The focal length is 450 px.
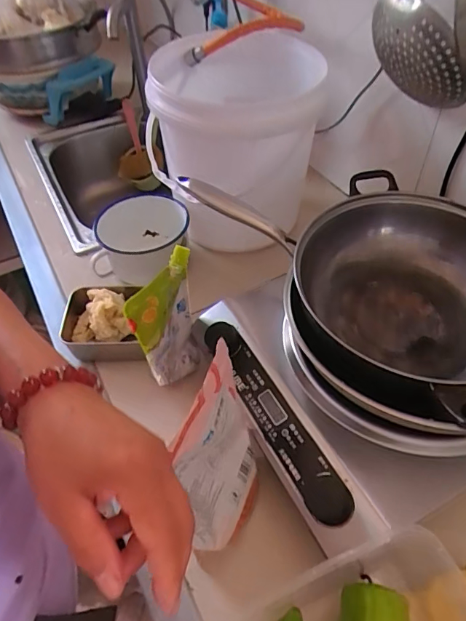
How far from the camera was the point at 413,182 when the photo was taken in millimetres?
775

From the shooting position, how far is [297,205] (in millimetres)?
703

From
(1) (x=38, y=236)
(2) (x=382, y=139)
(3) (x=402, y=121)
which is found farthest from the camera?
(1) (x=38, y=236)

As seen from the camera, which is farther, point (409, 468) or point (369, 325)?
point (369, 325)

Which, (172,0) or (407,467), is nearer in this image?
(407,467)

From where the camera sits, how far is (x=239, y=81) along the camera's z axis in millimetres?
738

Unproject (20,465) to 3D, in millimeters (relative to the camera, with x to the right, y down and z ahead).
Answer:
(-156, 114, 326)

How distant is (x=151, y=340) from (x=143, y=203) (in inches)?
13.69

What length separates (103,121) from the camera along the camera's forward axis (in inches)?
39.65

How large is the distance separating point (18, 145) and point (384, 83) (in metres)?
0.818

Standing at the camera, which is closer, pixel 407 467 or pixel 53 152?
pixel 407 467

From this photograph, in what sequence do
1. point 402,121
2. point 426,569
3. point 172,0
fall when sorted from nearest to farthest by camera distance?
1. point 426,569
2. point 402,121
3. point 172,0

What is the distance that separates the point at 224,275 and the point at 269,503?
14.52 inches

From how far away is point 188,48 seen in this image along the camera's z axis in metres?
0.669

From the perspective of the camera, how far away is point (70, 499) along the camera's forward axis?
0.772 feet

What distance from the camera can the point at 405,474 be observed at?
444 millimetres

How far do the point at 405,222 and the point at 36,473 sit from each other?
50.8cm

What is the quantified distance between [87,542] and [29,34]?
1.092m

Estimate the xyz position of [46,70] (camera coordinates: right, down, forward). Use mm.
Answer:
(-400, -516, 959)

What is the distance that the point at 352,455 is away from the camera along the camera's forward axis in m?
0.467

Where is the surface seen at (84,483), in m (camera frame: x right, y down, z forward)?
(-0.078, 0.091, 0.234)

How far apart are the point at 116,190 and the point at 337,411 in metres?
0.819

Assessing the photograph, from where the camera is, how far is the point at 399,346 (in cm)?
52.3
